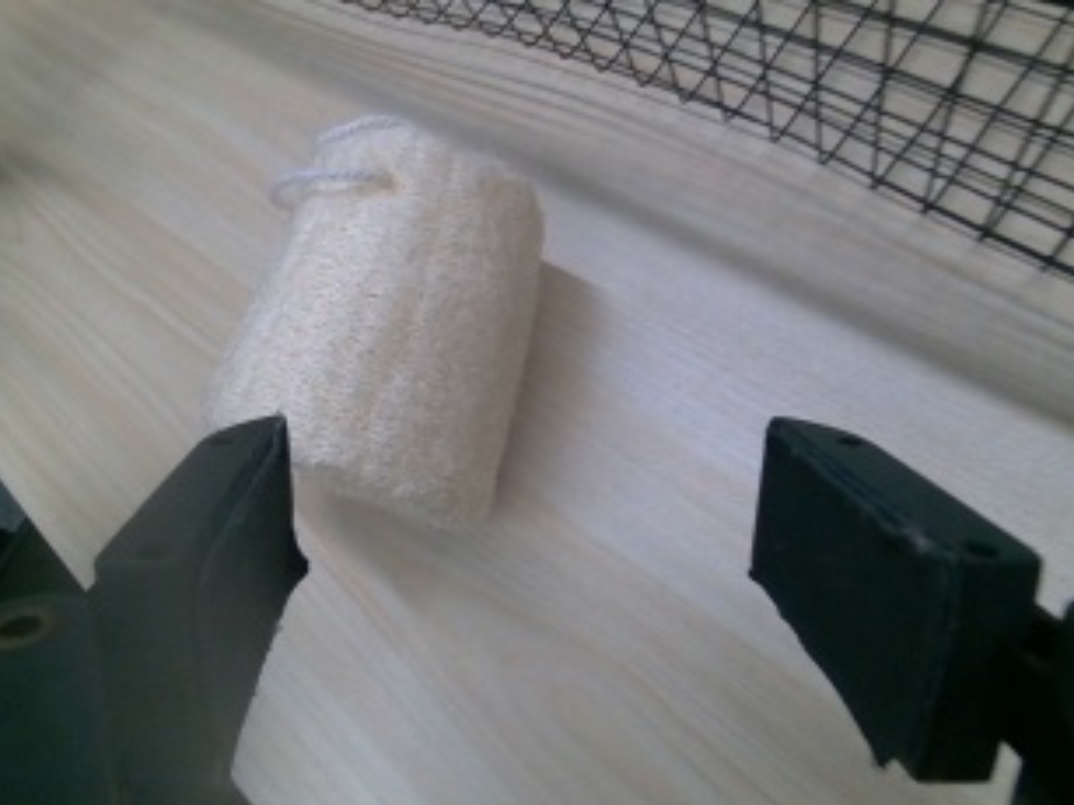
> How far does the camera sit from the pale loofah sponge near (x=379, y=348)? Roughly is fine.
6 inches, roughly.
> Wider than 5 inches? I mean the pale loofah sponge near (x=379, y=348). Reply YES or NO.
NO
